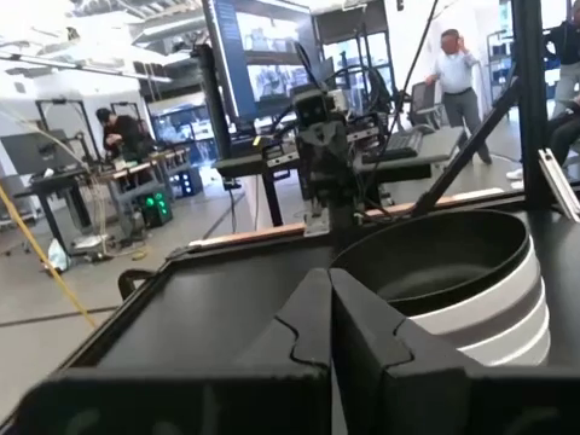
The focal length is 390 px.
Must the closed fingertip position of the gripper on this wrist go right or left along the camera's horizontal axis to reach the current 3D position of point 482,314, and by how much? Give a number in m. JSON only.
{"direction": "right", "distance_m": 0.108}

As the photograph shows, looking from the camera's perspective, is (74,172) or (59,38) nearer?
(74,172)

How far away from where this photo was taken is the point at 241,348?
47.6 cm

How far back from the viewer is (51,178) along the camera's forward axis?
411.1 cm

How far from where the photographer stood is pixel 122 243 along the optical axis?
14.635 feet

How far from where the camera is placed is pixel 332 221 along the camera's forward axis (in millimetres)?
774

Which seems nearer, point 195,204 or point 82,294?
point 82,294

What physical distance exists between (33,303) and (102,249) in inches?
40.60

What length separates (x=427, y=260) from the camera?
0.37m

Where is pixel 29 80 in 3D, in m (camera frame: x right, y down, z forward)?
(-3.202, -1.686, 4.800)

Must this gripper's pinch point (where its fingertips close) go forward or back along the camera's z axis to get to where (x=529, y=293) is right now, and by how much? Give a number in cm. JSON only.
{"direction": "forward", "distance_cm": 14.1}

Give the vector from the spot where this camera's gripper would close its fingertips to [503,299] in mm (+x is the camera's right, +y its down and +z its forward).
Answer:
(122, 31, 131)

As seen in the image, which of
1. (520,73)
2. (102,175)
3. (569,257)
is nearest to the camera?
(569,257)

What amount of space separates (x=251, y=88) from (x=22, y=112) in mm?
4808

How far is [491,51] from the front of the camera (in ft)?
12.98

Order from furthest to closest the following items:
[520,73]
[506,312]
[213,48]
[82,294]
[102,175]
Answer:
1. [102,175]
2. [82,294]
3. [213,48]
4. [520,73]
5. [506,312]

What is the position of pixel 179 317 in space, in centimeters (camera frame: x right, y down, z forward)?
(-16.8, 15.1, 59.1)

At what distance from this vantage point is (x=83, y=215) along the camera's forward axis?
4.69 metres

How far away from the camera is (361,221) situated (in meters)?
0.77

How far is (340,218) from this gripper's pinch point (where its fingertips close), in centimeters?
66.3

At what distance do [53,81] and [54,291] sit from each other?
2934 mm

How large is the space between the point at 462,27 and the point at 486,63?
44.4 cm

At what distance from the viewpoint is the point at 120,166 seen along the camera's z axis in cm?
469.5

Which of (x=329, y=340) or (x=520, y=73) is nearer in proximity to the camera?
(x=329, y=340)

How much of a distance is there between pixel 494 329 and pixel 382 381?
0.22m

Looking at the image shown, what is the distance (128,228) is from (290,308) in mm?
4862

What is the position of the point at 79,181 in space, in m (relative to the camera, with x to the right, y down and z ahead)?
(-2.298, -0.388, 4.260)
